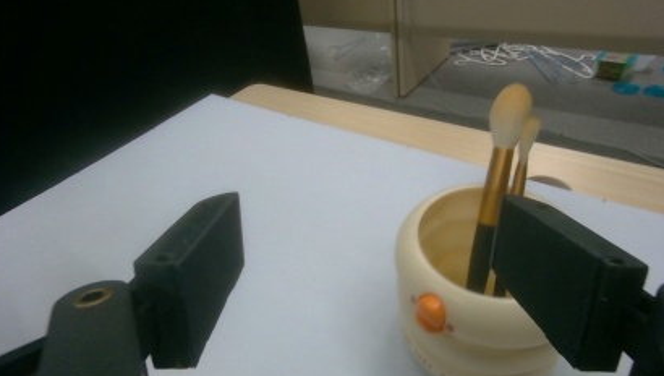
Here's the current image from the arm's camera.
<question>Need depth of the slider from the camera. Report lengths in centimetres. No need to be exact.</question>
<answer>I can't spot any slider.</answer>
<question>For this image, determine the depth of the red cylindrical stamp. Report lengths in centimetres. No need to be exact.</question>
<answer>There isn't a red cylindrical stamp in this view.</answer>
<question>Please verify whether the lens is less than 10cm from the cream holder. Reply YES or NO.</question>
<answer>NO</answer>
<question>depth from camera for the spot at (38, 297)
Report lengths in centimetres. No need to be exact.</question>
<answer>The depth is 33cm.</answer>
